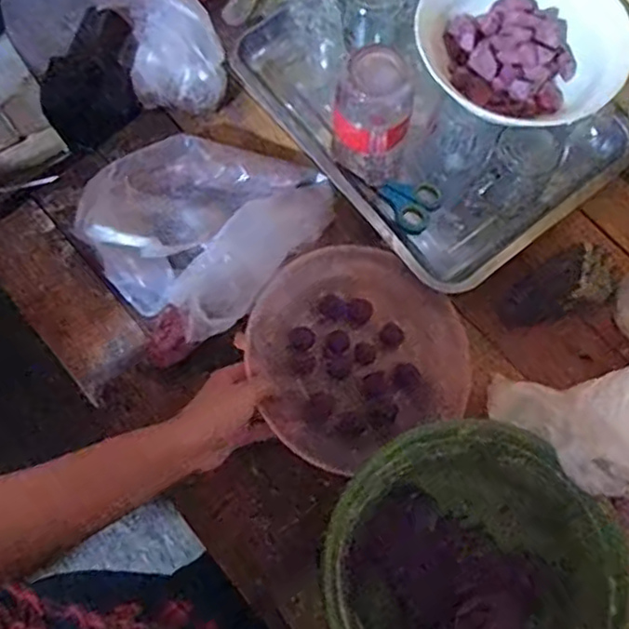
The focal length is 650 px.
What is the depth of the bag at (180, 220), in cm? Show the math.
Endpoints: (287, 161), (140, 314)
True size ≈ 20.9 cm
Size in the image = √((287 - 140)² + (314 - 161)²) = 212 px
Distance = focal length · true size / size in the image = 650 · 20.9 / 212 = 64.1 cm
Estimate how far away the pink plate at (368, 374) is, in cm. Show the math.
Endpoints: (261, 414), (456, 310)
True size ≈ 21.3 cm
Size in the image = √((456 - 261)² + (414 - 310)²) = 221 px
Distance = focal length · true size / size in the image = 650 · 21.3 / 221 = 62.6 cm
